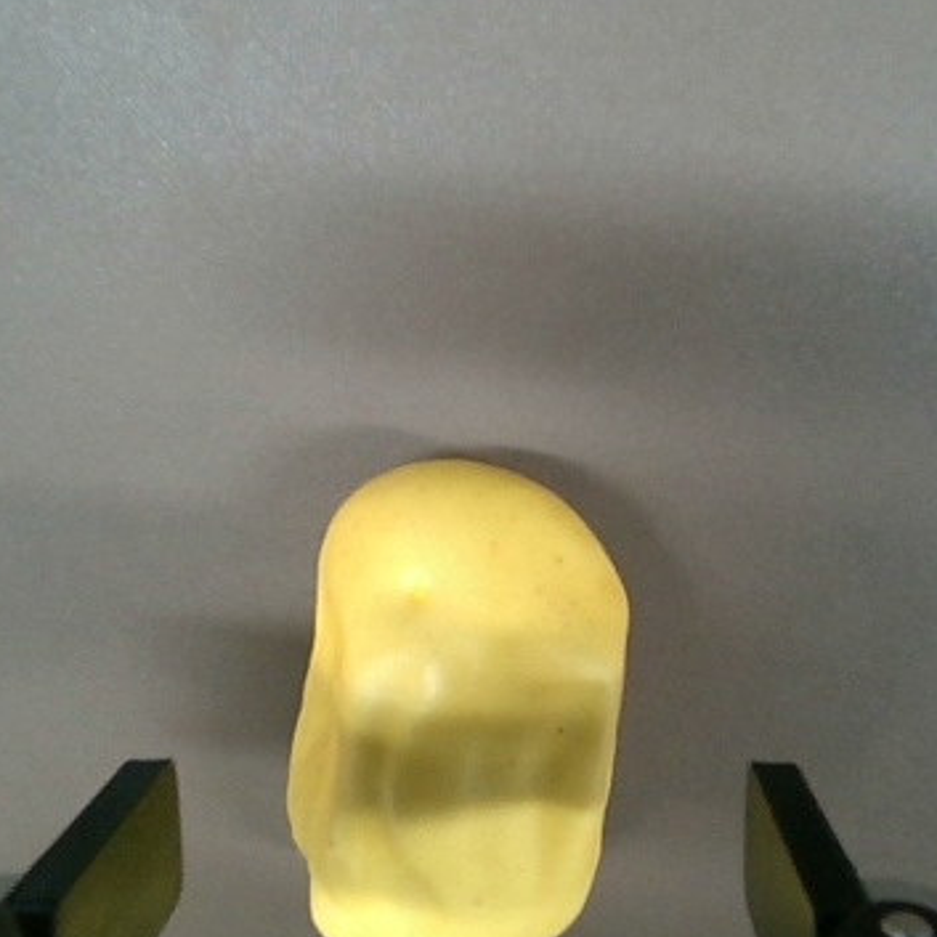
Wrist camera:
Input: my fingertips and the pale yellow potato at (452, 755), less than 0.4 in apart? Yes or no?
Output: No
